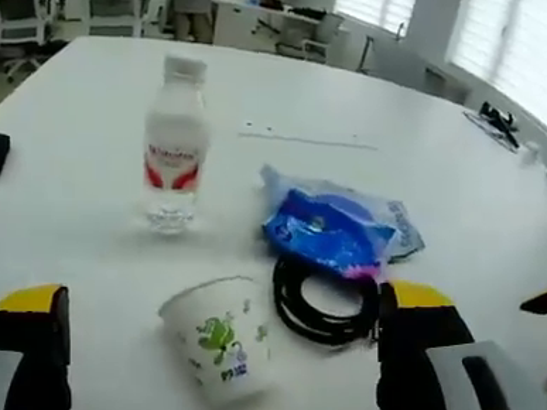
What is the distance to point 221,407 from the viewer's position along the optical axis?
0.186 meters

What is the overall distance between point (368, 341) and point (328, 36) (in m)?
3.319

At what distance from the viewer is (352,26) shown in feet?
11.280

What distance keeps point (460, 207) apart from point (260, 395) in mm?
505

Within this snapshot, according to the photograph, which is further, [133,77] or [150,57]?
[150,57]

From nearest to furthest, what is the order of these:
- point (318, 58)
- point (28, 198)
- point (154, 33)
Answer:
1. point (28, 198)
2. point (154, 33)
3. point (318, 58)

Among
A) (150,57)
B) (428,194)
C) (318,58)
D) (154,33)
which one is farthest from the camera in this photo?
(318,58)

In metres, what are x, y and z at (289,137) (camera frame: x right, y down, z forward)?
(0.029, -0.117, 0.519)

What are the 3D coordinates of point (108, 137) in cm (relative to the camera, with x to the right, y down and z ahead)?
(-24.0, -9.3, 37.9)

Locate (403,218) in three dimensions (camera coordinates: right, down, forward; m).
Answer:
(0.182, 0.024, 0.390)

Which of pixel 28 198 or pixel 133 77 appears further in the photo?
pixel 133 77

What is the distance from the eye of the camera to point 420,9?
8.178ft

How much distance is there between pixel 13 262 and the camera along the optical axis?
0.199 metres

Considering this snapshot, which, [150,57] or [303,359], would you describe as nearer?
[303,359]

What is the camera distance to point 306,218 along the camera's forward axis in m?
0.321

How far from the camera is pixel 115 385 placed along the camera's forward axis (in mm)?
170

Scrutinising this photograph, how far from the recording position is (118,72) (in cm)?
55.9

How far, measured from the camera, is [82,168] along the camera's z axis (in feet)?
1.044

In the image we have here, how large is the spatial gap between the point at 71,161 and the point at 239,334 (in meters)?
0.308

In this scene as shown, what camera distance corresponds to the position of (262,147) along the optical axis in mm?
470

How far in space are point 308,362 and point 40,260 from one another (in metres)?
0.259

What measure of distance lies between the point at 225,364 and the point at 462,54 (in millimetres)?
3102

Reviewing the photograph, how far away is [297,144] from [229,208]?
0.216 meters
